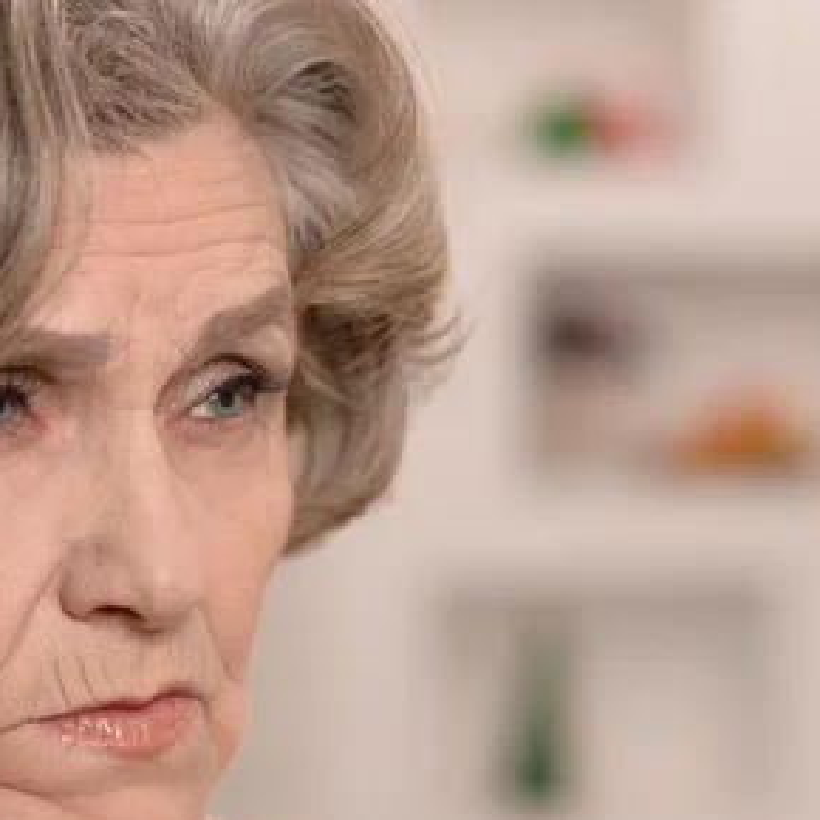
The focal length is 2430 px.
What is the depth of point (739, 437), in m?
4.043
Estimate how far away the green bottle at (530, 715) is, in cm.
405.5
